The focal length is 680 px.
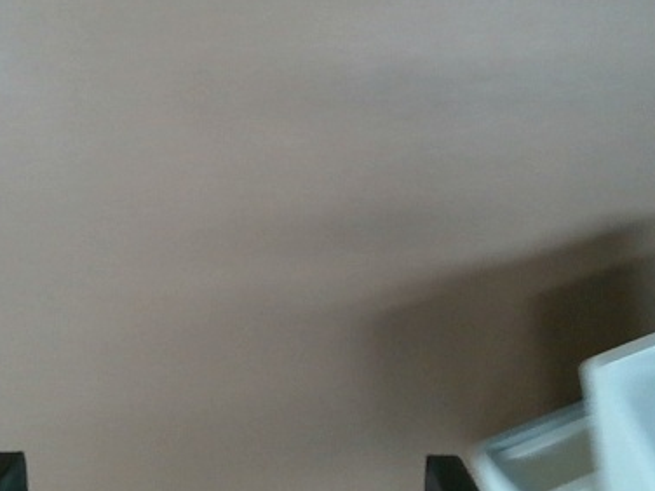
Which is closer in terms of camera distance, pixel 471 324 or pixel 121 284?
pixel 121 284

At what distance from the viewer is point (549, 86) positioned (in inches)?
19.96

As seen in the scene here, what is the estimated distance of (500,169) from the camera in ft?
1.674

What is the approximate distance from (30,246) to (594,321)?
43.6 centimetres

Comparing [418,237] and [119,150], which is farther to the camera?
[418,237]

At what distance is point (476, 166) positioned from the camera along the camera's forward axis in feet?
1.653

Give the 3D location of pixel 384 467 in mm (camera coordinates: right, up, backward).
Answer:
(44, -175, -539)

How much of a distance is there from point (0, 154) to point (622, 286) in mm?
479

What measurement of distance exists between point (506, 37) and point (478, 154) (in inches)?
3.31

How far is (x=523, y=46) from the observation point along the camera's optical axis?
494mm

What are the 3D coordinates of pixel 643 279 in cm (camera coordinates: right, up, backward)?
(25.5, -2.7, -57.0)

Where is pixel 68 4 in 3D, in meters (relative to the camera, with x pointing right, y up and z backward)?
(-0.159, 0.149, -0.400)

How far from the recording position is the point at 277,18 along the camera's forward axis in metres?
0.439

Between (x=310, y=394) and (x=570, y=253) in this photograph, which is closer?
(x=310, y=394)

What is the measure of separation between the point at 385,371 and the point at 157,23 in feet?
0.981

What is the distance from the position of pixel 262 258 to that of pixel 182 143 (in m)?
0.097

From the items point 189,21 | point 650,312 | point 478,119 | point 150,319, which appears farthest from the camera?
point 650,312

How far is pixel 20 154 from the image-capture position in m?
0.410

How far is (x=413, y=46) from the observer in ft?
1.542

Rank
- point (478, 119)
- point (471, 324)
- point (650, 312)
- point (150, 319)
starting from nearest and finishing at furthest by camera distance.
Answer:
1. point (150, 319)
2. point (478, 119)
3. point (471, 324)
4. point (650, 312)

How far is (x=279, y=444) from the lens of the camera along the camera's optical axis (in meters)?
0.509

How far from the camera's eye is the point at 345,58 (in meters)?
0.458

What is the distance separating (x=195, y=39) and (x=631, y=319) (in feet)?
1.355
